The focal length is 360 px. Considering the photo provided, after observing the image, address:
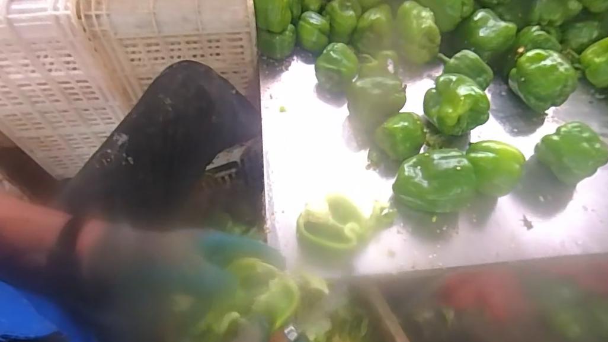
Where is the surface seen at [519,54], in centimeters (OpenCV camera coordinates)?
(40.5, -22.0, 68.2)

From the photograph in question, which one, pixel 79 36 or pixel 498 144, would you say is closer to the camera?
pixel 498 144

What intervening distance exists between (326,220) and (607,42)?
0.65 m

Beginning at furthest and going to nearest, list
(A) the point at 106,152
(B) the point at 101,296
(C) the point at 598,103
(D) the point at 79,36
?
(C) the point at 598,103 > (D) the point at 79,36 > (A) the point at 106,152 > (B) the point at 101,296

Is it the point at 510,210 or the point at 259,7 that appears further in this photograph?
the point at 259,7

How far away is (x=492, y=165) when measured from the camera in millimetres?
547

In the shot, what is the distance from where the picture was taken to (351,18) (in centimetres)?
71.0

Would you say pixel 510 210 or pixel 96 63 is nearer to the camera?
pixel 510 210

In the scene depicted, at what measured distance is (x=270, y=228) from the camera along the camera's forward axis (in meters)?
0.55

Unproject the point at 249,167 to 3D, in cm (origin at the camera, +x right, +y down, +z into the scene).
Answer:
(-12.0, -0.8, 79.6)

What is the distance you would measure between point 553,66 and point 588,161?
184mm

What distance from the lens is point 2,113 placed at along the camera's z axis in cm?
77.1

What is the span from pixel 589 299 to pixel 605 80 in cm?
46.8

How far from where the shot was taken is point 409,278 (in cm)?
81.4

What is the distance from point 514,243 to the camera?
0.54m

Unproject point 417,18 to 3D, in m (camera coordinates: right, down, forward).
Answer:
(0.217, -0.292, 0.694)

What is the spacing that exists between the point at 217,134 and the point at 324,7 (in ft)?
1.16

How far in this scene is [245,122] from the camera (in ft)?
2.34

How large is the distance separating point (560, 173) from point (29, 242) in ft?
2.41

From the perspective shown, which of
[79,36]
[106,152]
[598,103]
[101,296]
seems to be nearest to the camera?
[101,296]

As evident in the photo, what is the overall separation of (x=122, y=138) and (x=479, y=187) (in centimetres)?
54.2

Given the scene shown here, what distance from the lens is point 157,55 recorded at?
71.1cm

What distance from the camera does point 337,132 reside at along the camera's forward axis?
65.2 centimetres
